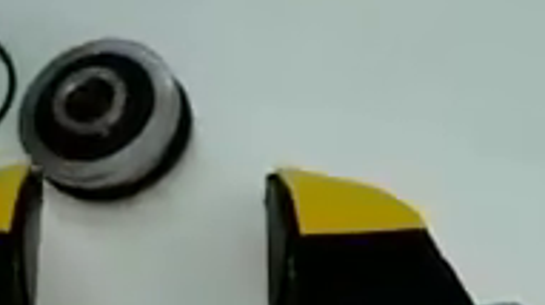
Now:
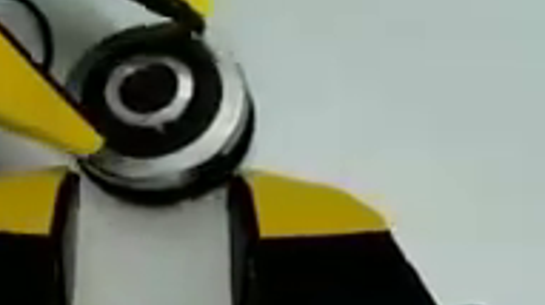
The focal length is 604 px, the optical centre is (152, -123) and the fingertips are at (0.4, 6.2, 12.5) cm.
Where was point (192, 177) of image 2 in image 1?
[142, 173]
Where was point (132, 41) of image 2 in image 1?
[76, 58]
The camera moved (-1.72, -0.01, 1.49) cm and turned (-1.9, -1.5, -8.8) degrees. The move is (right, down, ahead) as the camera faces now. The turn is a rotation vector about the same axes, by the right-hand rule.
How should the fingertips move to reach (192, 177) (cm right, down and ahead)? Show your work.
Match in image 1: (142, 173)
Lens distortion: too large to triangulate
Estimated depth ~ 11.3 cm
Right of the camera ~ 0.8 cm
Down from the camera ~ 6.2 cm
Offset = (right, down, depth) - fingertips = (0.8, 6.2, 11.3) - (0.4, 6.2, 12.5) = (0.4, 0.0, -1.2) cm
Between the fingers? yes
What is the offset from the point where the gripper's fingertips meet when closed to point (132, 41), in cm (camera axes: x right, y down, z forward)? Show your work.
Match in image 1: (76, 58)
Lens distortion: small
With the camera's turn undone = (76, 58) rotated by (1.9, 1.5, 8.8) degrees = (68, 24)
Parallax in x = 68 - 132 = -64 px
Pixels from centre = 68 - 152 = -84 px
Depth = (focal length * move right - pixels from centre * move ahead) / parallax = (604 * (-1.72) - (-84) * 1.49) / (-64) = (-1038.88 - (-125.16)) / (-64) = -913.72 / (-64) = 14.3 cm
Right of the camera = (x - centre x) * depth / focal length = (132 - 152) * 14.3 / 604 = -0.5 cm
Down from the camera = (y - centre y) * depth / focal length = (41 - (-123)) * 14.3 / 604 = 3.9 cm
Offset = (right, down, depth) - fingertips = (-0.5, 3.9, 14.3) - (0.4, 6.2, 12.5) = (-0.9, -2.3, 1.8) cm
Between the fingers? no
